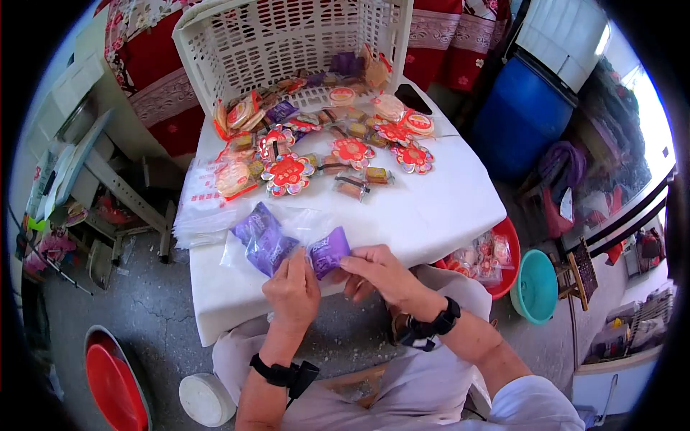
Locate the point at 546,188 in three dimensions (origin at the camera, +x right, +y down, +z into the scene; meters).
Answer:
(1.021, -0.202, 0.760)

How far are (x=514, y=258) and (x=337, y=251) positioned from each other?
0.879 metres

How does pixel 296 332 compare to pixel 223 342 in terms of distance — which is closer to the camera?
pixel 296 332

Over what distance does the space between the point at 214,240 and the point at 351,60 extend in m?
0.635

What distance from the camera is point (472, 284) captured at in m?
0.368

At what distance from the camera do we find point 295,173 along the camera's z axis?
0.400m

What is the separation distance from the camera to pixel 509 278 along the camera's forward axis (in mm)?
738

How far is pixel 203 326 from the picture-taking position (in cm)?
32.8

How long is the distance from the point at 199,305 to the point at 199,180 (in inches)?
10.72

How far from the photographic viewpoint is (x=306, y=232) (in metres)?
0.363

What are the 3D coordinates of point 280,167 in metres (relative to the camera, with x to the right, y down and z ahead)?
(-0.123, -0.116, 0.401)

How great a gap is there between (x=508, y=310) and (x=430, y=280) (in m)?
0.688

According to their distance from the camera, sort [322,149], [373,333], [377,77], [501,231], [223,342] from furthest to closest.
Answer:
1. [501,231]
2. [373,333]
3. [377,77]
4. [322,149]
5. [223,342]

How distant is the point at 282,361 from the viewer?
27.6 centimetres

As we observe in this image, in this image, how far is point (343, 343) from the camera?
729 millimetres

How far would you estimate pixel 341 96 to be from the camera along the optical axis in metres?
0.497

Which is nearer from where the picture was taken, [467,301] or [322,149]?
[467,301]

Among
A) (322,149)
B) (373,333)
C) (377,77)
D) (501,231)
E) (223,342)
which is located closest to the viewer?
(223,342)

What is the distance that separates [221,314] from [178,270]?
0.677 metres

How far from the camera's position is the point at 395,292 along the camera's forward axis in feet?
0.925

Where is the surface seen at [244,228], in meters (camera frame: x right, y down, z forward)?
(-0.173, -0.001, 0.356)

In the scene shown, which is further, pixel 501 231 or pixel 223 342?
pixel 501 231

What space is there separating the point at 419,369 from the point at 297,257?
34.4cm
